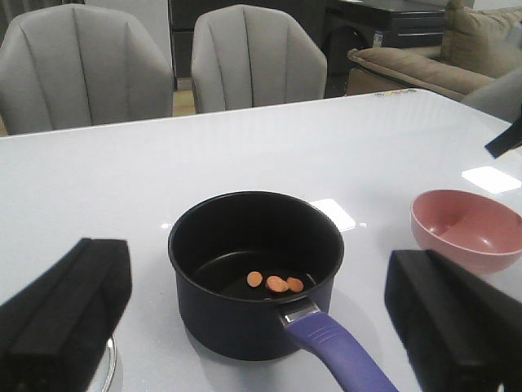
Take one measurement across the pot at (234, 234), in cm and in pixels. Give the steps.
True size ~ 14.0 cm
Opposite edges: (192, 334), (332, 284)
Size in pixels = sqrt((332 - 192)**2 + (334 - 284)**2) = 149 px
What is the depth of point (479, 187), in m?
0.651
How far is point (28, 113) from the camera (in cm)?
103.8
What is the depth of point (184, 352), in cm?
37.2
